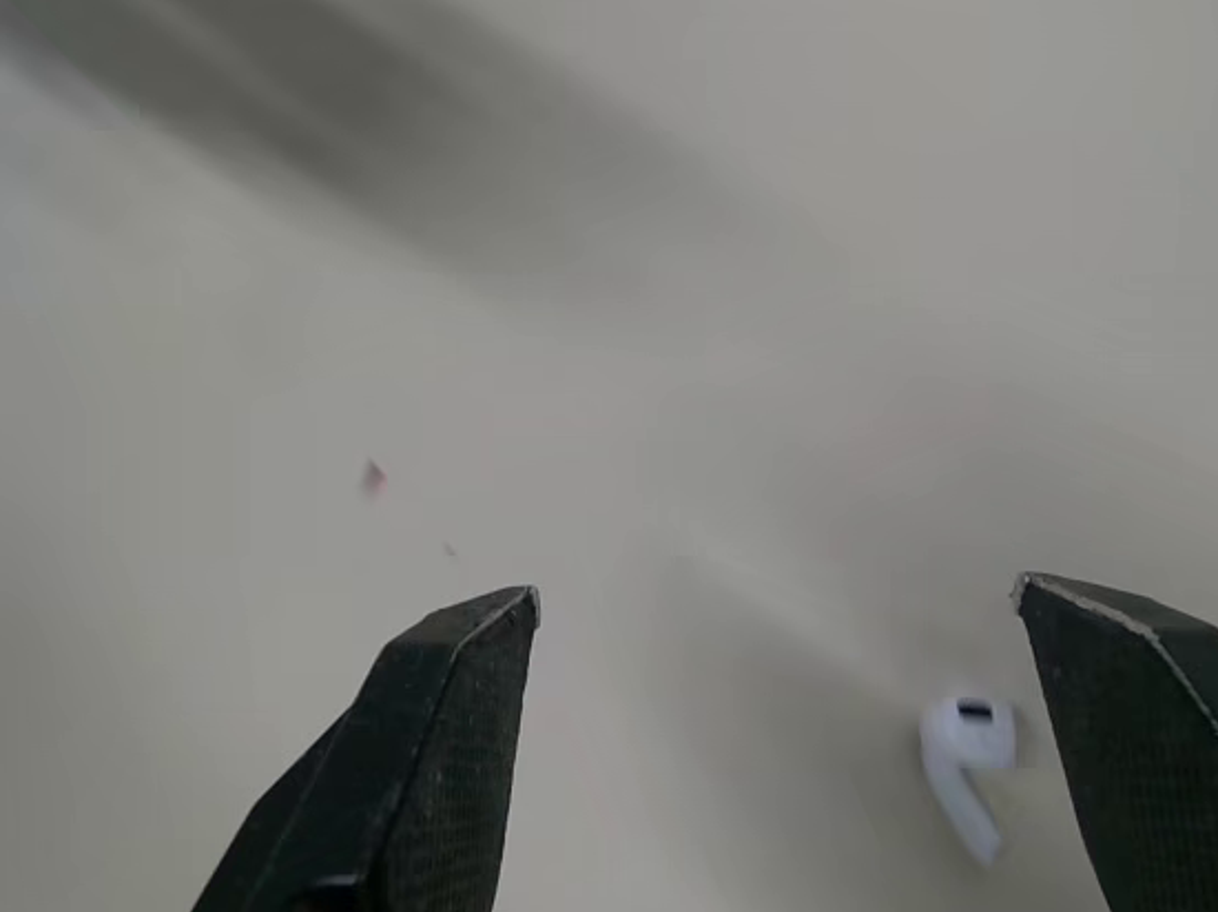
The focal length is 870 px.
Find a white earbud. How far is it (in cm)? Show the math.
Location: (968, 731)
Edge pixels: (968, 698), (968, 848)
Apparent size = 848 - 698 = 150 px
Real size ≈ 2.5 cm
Distance from the camera = focal length · real size / apparent size = 870 · 2.5 / 150 = 14.5 cm
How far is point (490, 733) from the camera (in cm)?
8.3
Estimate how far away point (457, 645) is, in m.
0.077
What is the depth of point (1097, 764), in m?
0.082
